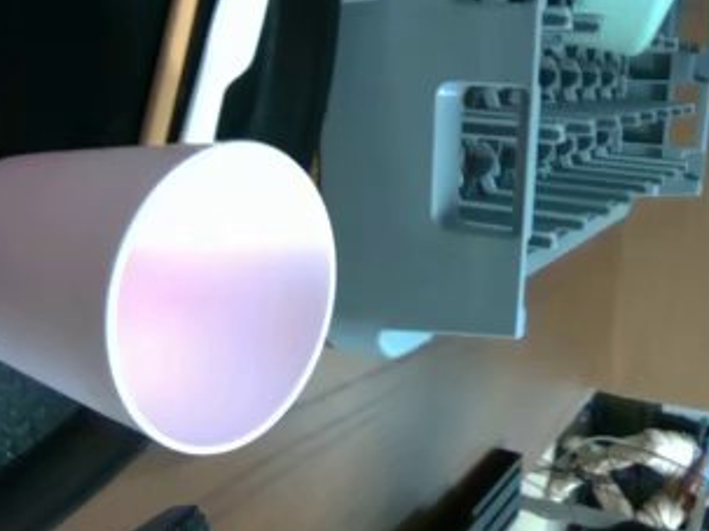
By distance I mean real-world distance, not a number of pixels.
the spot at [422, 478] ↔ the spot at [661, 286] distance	19.3 inches
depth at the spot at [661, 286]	33.7 inches
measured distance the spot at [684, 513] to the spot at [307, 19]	125.6 inches
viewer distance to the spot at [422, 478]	19.7 inches
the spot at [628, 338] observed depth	35.0 inches
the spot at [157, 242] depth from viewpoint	9.5 inches
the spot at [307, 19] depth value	12.2 inches
